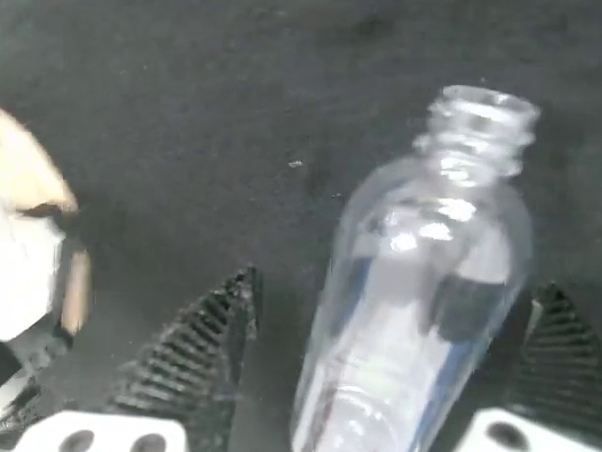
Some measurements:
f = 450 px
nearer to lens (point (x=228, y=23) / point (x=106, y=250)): point (x=228, y=23)
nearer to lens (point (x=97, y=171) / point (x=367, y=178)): point (x=367, y=178)
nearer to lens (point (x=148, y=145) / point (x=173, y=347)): point (x=173, y=347)
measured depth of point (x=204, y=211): 6 in
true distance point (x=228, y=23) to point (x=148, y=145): 2 in
